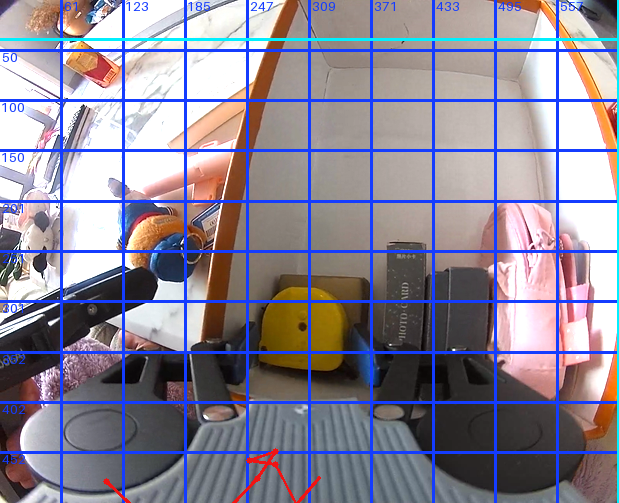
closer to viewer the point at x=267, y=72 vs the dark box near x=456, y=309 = dark box near x=456, y=309
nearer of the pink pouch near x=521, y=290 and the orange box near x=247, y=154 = pink pouch
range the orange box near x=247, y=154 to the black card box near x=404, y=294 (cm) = 11.6
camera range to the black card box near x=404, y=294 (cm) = 15.7
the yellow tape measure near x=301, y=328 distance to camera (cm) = 14.5
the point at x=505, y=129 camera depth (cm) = 19.7
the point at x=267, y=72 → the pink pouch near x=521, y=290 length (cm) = 19.2
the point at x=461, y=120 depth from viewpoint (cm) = 21.2
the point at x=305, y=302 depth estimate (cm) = 14.5
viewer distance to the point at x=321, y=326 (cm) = 13.8
